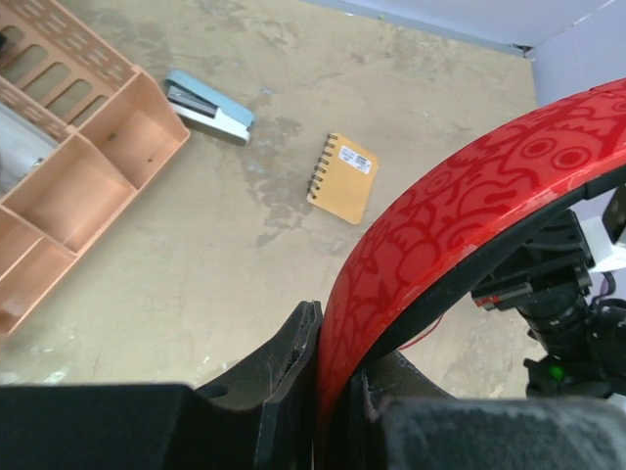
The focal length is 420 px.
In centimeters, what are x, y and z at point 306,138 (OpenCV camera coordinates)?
(-0.7, -12.7, 56.2)

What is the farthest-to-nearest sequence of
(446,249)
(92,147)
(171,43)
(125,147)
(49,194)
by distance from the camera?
(171,43) → (125,147) → (49,194) → (92,147) → (446,249)

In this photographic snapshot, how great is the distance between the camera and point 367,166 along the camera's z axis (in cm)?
58.3

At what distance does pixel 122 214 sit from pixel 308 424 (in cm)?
42.0

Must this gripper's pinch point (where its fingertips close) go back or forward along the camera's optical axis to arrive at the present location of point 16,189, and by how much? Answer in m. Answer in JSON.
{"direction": "forward", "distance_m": 0.204}

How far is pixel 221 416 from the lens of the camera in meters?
0.042

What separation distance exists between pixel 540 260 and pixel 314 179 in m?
0.305

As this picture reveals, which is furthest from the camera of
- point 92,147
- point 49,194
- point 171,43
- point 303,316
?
point 171,43

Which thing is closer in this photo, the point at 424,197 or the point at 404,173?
the point at 424,197

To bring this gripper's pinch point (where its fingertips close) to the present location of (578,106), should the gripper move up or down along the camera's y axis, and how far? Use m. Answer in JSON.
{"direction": "up", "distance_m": 0.051}

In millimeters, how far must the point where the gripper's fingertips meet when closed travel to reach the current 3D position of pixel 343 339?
64

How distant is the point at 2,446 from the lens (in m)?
0.033

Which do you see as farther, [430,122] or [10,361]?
[430,122]

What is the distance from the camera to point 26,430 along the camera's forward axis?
0.109 feet

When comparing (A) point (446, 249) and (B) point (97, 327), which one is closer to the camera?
(A) point (446, 249)

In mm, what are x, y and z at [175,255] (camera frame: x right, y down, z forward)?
(-149, 22, 478)

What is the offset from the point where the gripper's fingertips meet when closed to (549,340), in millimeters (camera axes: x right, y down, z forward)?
(213, 73, 223)

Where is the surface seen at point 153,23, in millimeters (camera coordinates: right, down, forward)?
(-181, -242, 503)

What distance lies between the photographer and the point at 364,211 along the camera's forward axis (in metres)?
0.581

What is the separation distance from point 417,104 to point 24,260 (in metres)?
0.537

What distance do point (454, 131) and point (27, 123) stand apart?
561 mm

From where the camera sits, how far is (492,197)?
0.071 meters

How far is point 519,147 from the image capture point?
0.074 meters

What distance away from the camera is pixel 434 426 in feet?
0.103

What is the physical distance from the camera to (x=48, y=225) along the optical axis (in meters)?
0.411

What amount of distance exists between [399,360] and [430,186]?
39 mm

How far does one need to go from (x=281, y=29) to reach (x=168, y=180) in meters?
0.258
